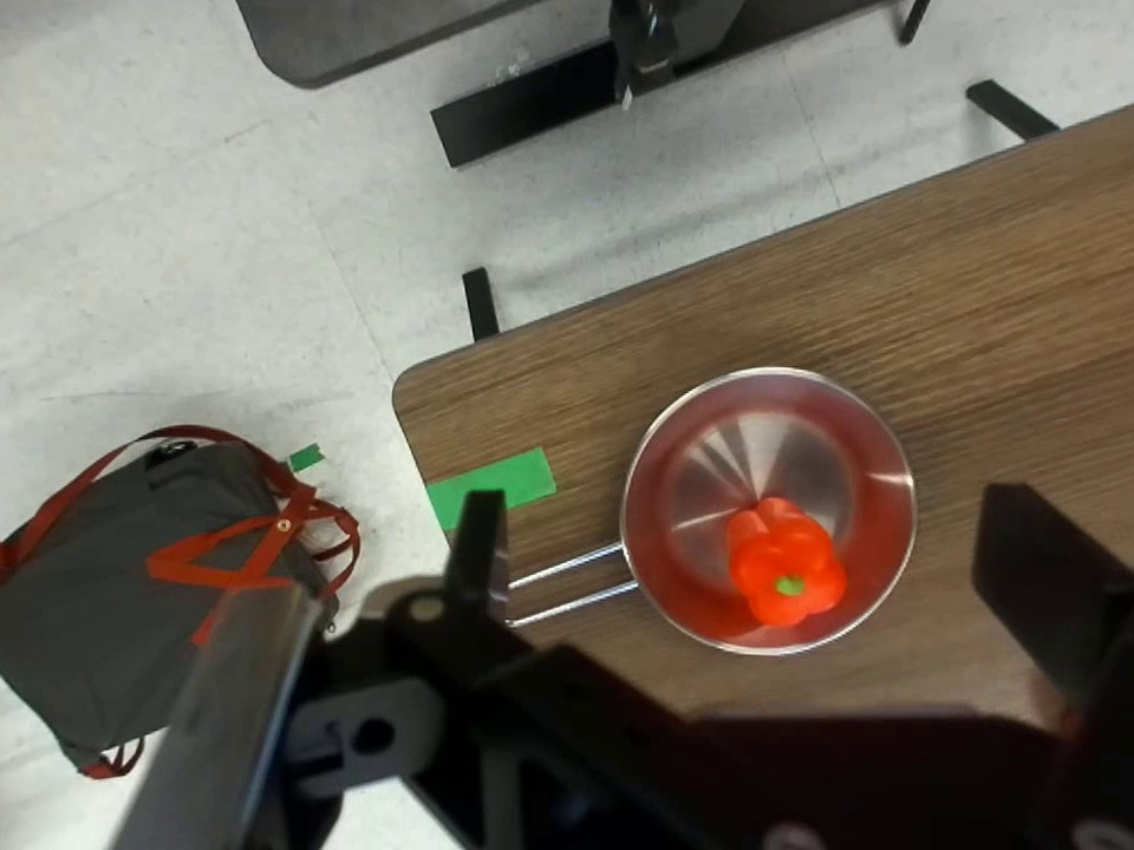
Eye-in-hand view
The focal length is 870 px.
How much distance separates the camera from the pepper? Report lengths in centimeters. Roughly is fine.
40 centimeters

How much jaw opening does the pepper require? Report lengths in centimeters. Roughly is fine.
5 centimeters

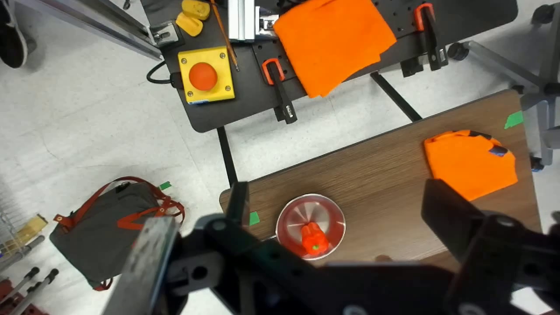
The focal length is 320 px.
How much distance separates the camera from the plate? Report lengths in centimeters. Roughly is fine.
65 centimeters

How much jaw opening does the yellow stop-button box require? Report lengths in centimeters. Roughly is fine.
7 centimeters

